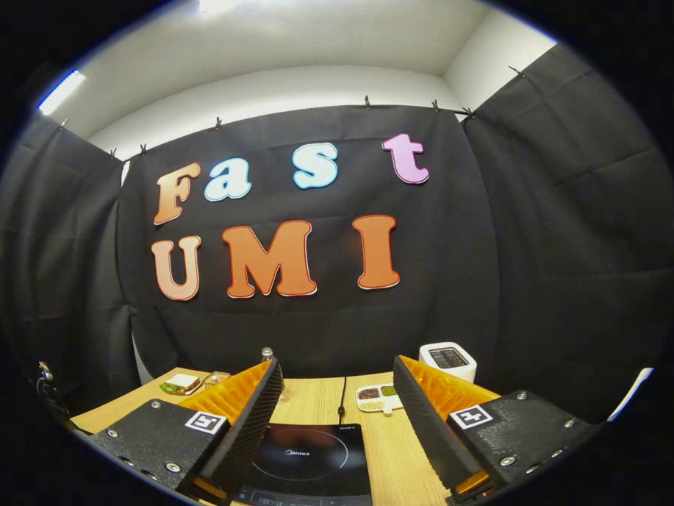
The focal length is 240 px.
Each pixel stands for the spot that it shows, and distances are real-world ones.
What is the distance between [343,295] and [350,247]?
0.200 m

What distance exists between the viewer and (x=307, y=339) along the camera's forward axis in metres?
0.824

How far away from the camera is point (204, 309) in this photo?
0.835m

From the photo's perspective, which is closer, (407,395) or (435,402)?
(435,402)

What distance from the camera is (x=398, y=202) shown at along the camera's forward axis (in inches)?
34.75

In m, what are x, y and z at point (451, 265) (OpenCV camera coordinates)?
(0.453, 0.052, 0.848)

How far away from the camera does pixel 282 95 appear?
106.4 centimetres

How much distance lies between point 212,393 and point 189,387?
2.621 ft

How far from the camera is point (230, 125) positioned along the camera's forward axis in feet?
3.042

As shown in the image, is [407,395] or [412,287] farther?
[412,287]

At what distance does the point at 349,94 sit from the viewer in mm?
1086

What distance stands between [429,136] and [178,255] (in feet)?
4.276

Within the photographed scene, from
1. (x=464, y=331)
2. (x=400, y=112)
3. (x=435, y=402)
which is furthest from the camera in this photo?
(x=400, y=112)

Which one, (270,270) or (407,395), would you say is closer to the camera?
(407,395)

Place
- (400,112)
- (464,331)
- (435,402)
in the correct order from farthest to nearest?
(400,112) > (464,331) > (435,402)

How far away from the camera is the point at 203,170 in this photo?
0.892 m

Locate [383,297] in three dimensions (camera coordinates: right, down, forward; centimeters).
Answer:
(17.2, 18.5, 84.0)

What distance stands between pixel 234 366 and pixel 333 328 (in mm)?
475

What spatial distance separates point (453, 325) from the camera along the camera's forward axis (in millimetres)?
824

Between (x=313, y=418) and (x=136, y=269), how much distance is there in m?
1.009

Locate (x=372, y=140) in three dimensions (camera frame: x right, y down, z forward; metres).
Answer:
(0.158, -0.566, 0.920)

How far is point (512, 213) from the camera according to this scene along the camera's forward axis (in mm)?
804

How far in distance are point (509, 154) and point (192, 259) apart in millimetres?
1521
